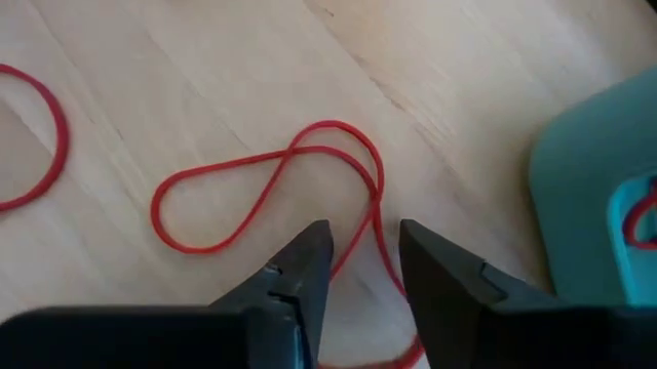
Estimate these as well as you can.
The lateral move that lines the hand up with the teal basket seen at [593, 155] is 6.0 cm right.
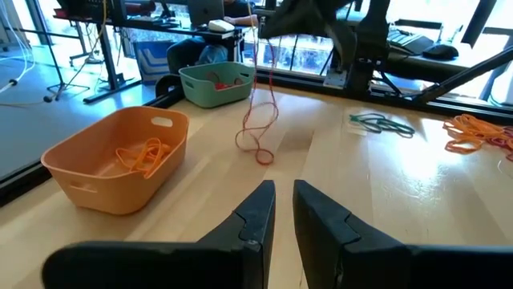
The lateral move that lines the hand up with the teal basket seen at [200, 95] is 12.4 cm left.
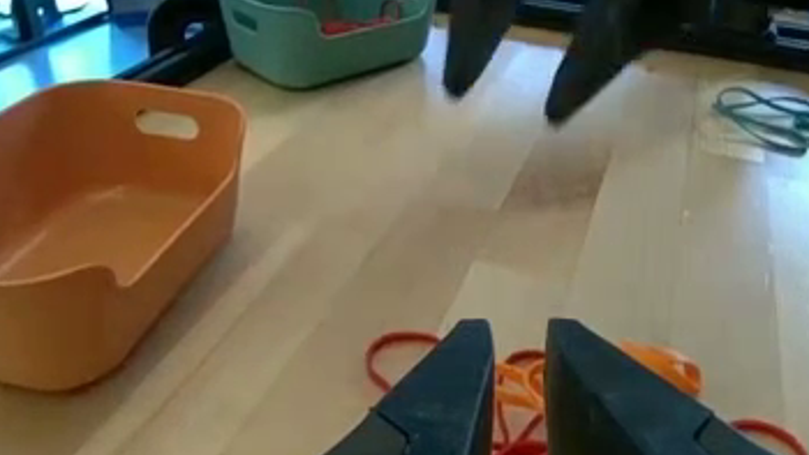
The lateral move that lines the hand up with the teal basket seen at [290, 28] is 11.1 cm left.
